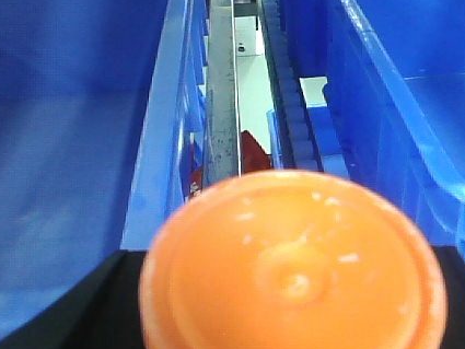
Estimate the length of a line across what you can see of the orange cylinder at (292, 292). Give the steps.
Physical size ≈ 4.7 cm
Edges: (139, 292), (445, 292)
Size in pixels = 445 − 139 = 306 px
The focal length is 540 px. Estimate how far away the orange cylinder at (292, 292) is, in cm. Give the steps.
Depth = focal length × physical size ÷ size in pixels = 540 × 4.7 ÷ 306 = 8.3 cm
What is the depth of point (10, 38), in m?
0.599
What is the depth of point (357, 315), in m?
0.077
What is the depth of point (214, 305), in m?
0.078
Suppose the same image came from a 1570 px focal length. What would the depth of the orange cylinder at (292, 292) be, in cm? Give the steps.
Depth = focal length × physical size ÷ size in pixels = 1570 × 4.7 ÷ 306 = 24.1 cm
